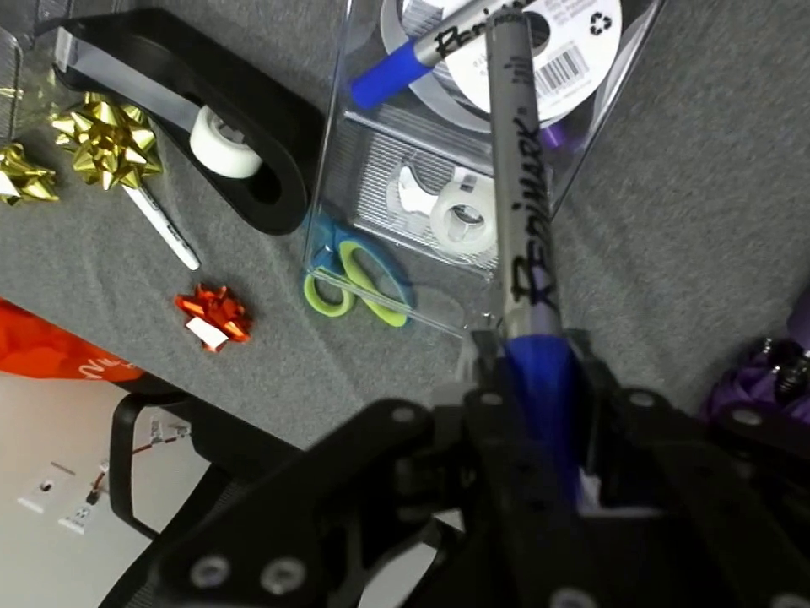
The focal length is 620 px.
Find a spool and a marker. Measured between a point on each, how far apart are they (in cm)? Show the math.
Spool: at (224, 154), depth ≈ 35.8 cm
Marker: at (146, 203), depth ≈ 48.1 cm
Gap in the image plane ≈ 10.1 cm
Depth gap = 48.1 − 35.8 = 12.3 cm
Distance = √(gap in the image plane² + depth gap²) = √(10.1² + 12.3²) = 15.9 cm
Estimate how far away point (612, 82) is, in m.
0.296
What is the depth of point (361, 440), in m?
0.112
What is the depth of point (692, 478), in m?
0.095
